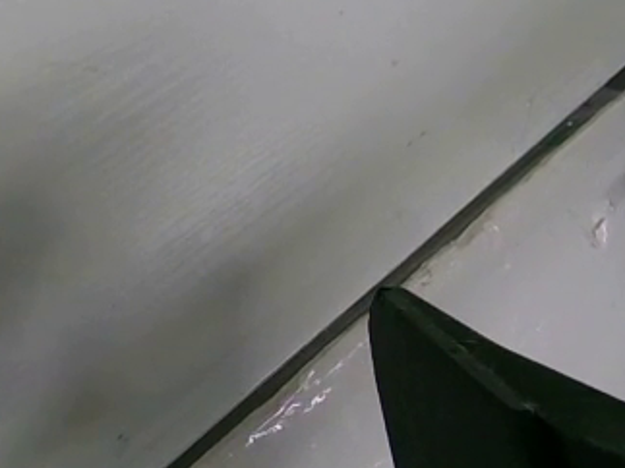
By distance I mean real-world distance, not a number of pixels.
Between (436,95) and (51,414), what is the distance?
17.0cm

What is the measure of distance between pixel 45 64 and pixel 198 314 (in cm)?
8.6

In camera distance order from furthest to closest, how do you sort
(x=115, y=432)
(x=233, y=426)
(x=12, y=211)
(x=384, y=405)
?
1. (x=233, y=426)
2. (x=115, y=432)
3. (x=12, y=211)
4. (x=384, y=405)

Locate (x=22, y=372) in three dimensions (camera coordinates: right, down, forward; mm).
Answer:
(-79, 38, 199)

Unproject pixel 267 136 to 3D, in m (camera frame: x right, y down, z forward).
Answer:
(-0.014, -0.031, 0.240)

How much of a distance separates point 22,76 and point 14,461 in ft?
0.345

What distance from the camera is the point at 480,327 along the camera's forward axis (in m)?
0.293

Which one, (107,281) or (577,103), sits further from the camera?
(577,103)

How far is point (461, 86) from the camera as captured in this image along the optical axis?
286 millimetres

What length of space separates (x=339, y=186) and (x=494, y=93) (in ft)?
0.259

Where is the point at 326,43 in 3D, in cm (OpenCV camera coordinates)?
(0.4, -6.2, 25.1)

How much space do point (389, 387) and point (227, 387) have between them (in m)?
0.105

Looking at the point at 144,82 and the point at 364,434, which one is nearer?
the point at 144,82

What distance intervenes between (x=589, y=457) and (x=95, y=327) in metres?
0.161

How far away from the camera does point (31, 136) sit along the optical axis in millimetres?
197

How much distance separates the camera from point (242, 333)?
238 millimetres

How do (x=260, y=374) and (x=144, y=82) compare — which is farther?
(x=260, y=374)

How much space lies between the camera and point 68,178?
0.204 m

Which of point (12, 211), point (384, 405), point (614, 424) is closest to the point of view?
point (614, 424)

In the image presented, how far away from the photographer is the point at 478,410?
9.9 centimetres

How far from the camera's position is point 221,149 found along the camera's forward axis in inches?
9.08

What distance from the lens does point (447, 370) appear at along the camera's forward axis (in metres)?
0.110

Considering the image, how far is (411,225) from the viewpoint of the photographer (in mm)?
276
